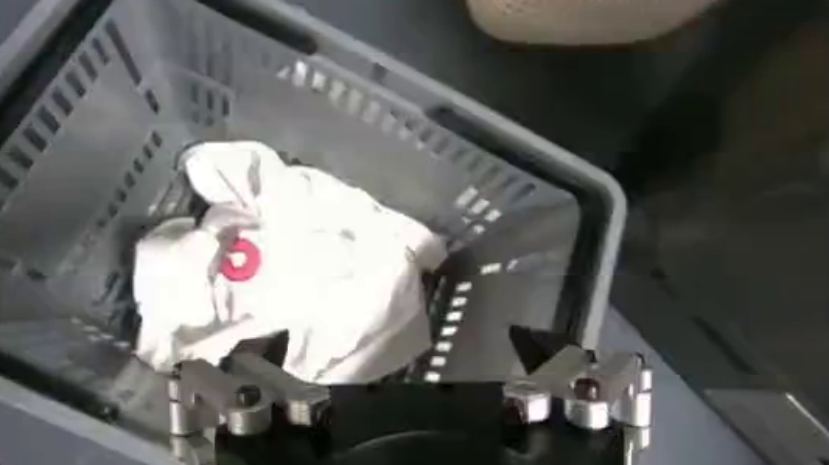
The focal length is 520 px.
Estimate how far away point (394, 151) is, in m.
0.463
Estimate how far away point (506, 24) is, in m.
0.639
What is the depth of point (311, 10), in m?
0.646
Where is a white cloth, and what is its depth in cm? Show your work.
Pixel: (290, 277)
Edges: (136, 249), (423, 274)
Size in the image = √((423 − 136)² + (274 − 249)²) = 288 px
Physical size ≈ 28.4 cm
Depth = focal length × physical size / size in the image = 520 × 28.4 / 288 = 51.3 cm
